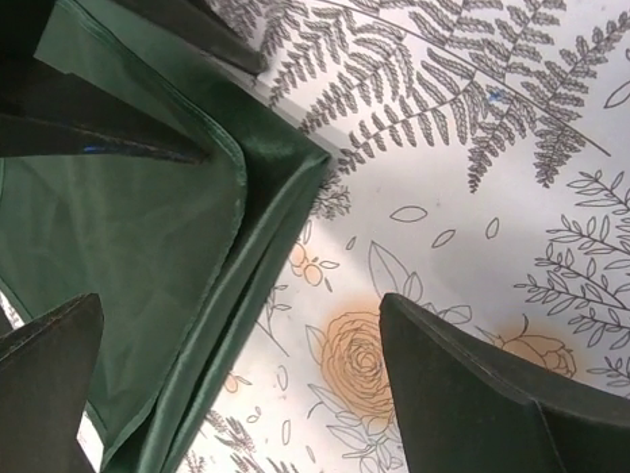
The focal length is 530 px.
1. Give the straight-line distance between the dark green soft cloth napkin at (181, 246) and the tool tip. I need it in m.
Roughly 0.097m.
